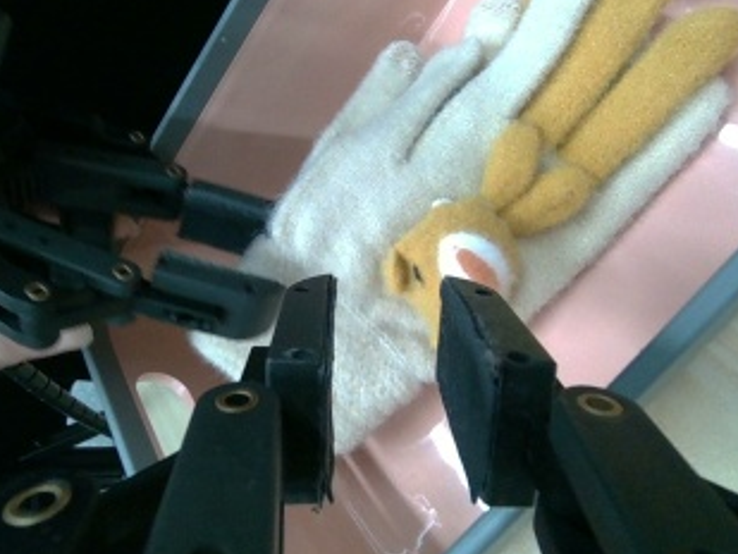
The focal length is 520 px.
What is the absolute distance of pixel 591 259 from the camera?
0.179 meters

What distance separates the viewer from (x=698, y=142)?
0.549 ft

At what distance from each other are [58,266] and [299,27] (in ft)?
0.456

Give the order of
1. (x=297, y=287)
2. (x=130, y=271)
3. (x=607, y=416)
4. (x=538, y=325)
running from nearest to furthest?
1. (x=607, y=416)
2. (x=297, y=287)
3. (x=130, y=271)
4. (x=538, y=325)

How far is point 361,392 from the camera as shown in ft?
0.604

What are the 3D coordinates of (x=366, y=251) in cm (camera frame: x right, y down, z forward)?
(-0.1, -0.9, 17.8)

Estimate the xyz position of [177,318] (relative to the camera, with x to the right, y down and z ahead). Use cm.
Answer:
(-5.9, 1.3, 15.8)

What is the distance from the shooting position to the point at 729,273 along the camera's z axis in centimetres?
8.9

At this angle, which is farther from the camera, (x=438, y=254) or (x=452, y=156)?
(x=452, y=156)

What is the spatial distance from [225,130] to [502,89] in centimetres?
11.6

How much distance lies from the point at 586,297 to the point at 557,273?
0.017 m

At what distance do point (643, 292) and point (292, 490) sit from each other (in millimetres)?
144

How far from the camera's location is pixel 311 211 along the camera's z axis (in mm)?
182

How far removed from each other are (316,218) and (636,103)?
0.109m

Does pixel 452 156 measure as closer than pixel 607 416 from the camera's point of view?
No

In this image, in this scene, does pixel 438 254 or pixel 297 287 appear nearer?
pixel 297 287

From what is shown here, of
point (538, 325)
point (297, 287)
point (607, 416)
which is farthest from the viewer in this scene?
point (538, 325)

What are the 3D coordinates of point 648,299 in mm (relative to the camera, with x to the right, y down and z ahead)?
(90, 7, 174)

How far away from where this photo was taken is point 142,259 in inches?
8.91

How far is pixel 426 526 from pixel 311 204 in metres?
0.131

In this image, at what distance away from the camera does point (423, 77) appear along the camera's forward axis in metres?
0.206

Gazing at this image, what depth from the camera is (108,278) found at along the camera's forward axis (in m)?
0.142

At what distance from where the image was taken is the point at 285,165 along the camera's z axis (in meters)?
0.254
